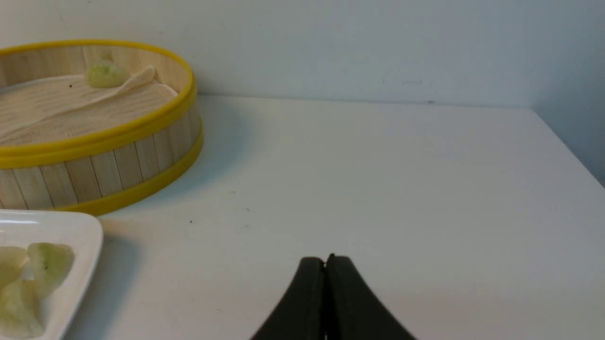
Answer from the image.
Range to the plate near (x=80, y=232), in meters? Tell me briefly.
The depth of the plate near (x=80, y=232) is 0.322 m.
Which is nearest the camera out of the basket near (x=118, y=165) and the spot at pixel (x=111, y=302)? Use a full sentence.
In this photo, of the basket near (x=118, y=165) and the spot at pixel (x=111, y=302), the one closer to the camera is the spot at pixel (x=111, y=302).
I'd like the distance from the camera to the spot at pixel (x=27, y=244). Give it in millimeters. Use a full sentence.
Relative to the camera, the spot at pixel (x=27, y=244) sits at a depth of 316 mm.
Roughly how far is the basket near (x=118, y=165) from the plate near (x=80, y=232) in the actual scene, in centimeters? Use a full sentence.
Measured point to point, the basket near (x=118, y=165) and the plate near (x=80, y=232) are 5.9 cm apart.
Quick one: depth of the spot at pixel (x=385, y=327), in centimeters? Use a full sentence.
From where the picture was taken, the spot at pixel (x=385, y=327) is about 7.2 cm away.
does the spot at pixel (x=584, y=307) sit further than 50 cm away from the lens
no
